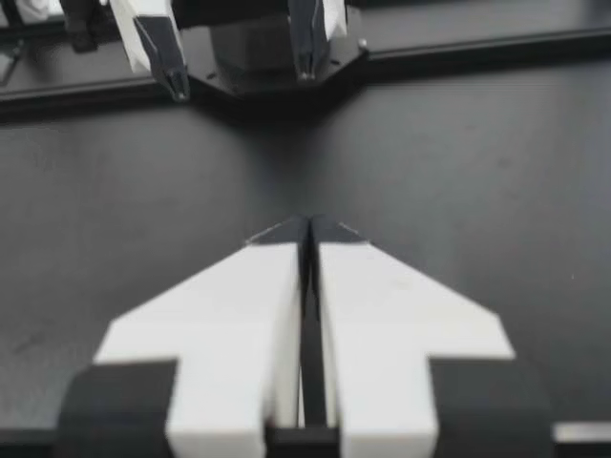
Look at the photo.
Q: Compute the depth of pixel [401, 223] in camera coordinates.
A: 472 mm
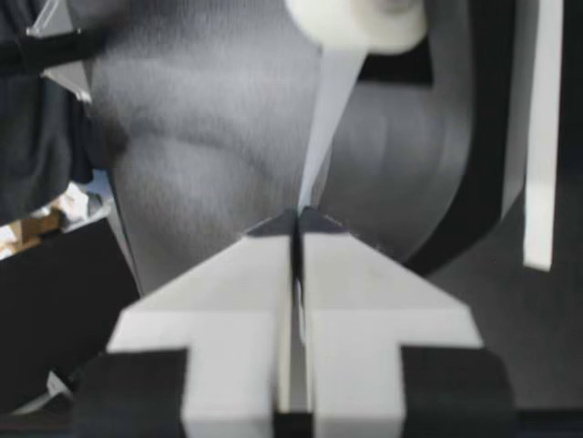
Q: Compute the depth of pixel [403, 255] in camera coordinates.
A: 159 mm
